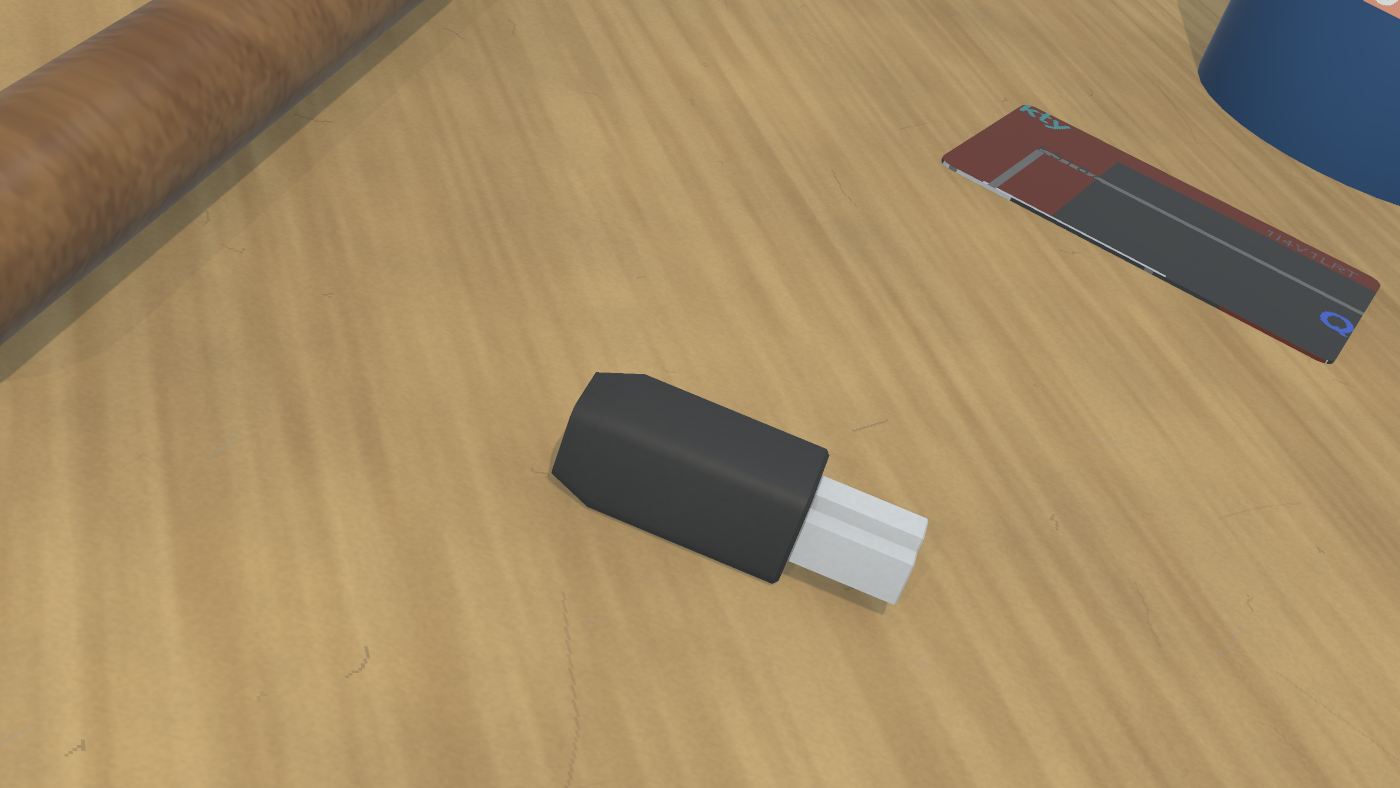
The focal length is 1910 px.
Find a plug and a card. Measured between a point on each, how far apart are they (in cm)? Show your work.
Plug: pixel (729, 487), depth ≈ 23.9 cm
Card: pixel (1169, 230), depth ≈ 39.0 cm
Gap across the image ≈ 10.3 cm
Depth gap = 39.0 - 23.9 = 15.1 cm
Straight-line distance = sqrt(gap across the image^2 + depth gap^2) = sqrt(10.3^2 + 15.1^2) = 18.3 cm
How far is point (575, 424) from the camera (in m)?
0.24
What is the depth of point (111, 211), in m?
0.24
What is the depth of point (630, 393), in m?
0.25
